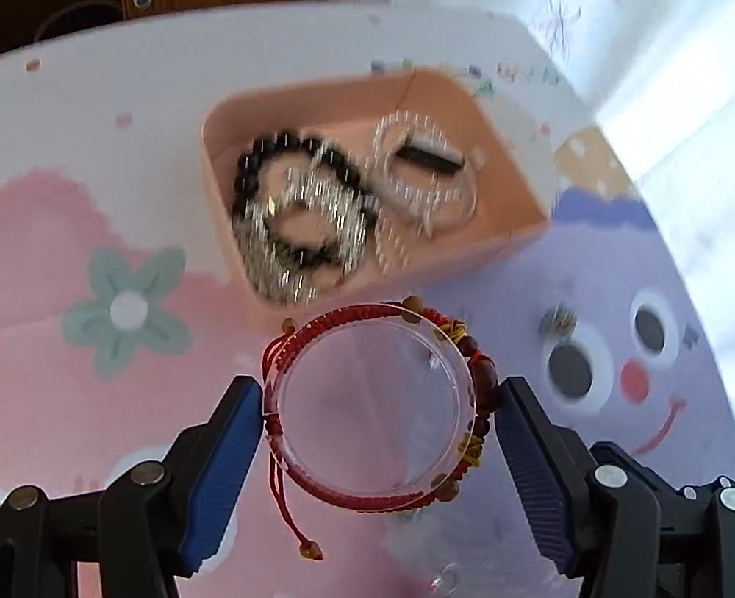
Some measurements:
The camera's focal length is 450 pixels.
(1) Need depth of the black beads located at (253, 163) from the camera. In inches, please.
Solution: 9.8
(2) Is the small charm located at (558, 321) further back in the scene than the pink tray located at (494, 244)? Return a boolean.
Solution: True
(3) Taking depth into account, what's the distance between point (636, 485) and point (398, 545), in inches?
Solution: 6.9
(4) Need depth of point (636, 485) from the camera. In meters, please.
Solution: 0.070
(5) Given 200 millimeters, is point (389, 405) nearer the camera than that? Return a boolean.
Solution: True
